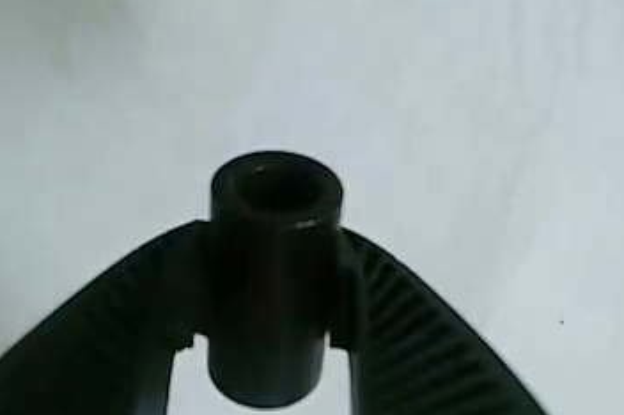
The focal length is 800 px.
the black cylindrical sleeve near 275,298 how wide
2.1 cm
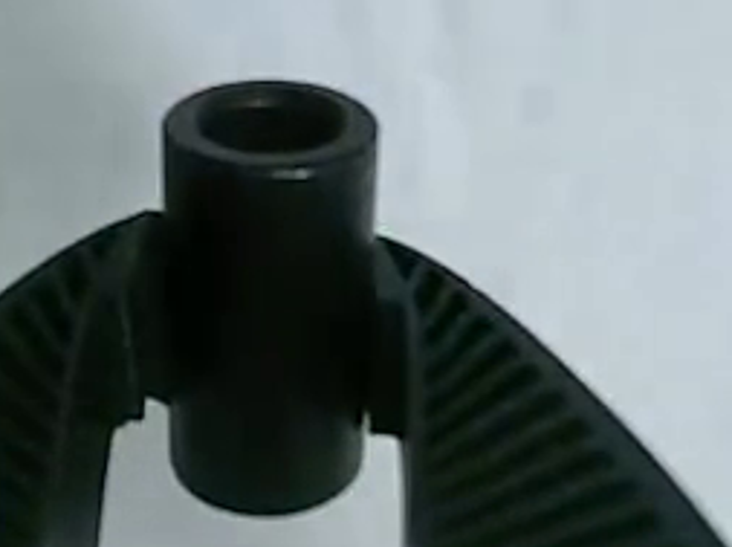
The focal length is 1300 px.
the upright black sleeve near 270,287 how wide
2.4 cm
